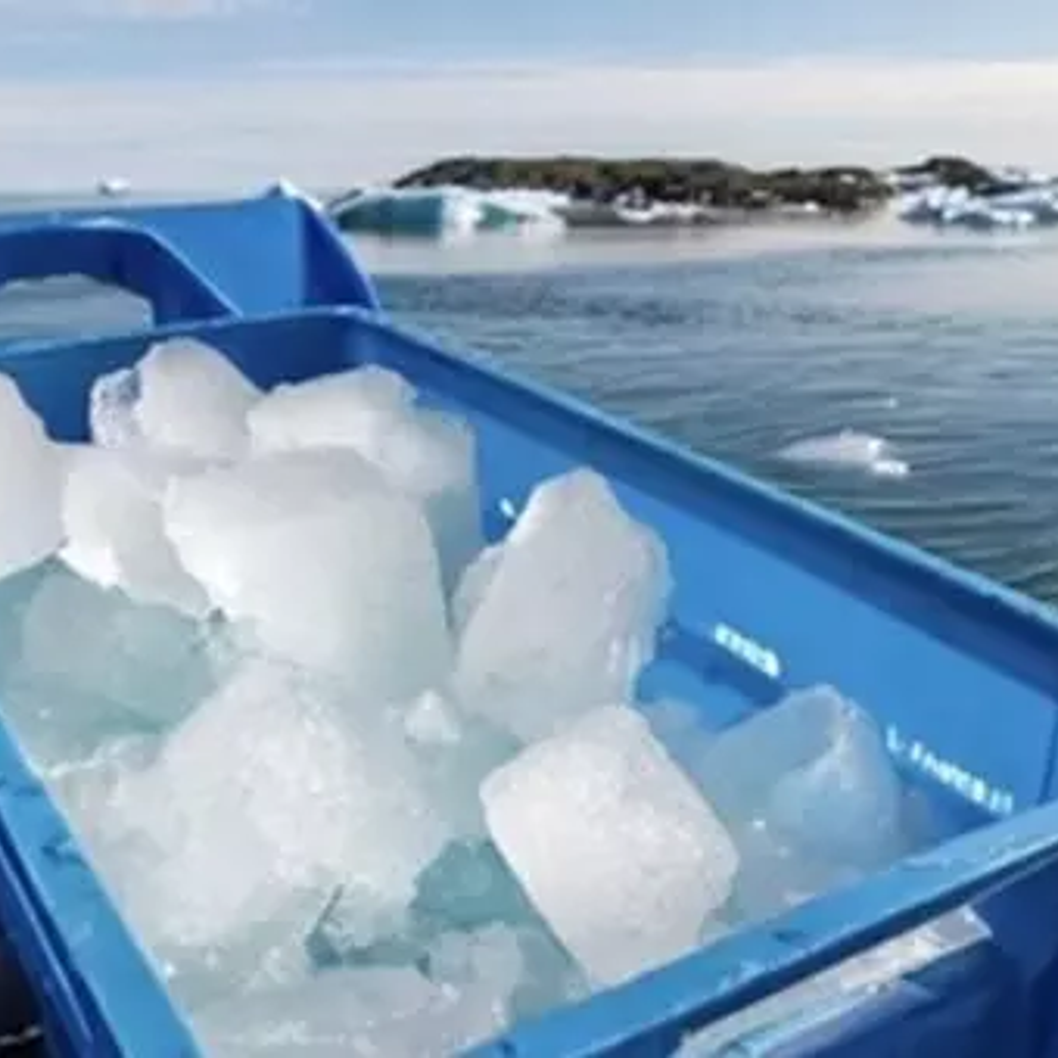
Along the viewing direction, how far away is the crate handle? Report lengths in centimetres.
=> 122.7 centimetres.
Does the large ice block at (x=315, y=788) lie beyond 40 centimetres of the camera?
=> Yes.
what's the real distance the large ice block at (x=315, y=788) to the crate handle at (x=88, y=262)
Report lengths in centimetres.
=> 58.4 centimetres.
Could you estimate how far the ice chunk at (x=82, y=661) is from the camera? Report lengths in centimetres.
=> 85.0 centimetres.
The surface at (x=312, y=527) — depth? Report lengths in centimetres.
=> 82.8 centimetres.
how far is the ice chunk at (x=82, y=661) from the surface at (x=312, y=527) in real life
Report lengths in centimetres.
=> 11.2 centimetres.
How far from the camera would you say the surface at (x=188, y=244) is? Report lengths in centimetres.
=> 123.3 centimetres.
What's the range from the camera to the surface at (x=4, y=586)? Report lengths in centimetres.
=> 90.4 centimetres.
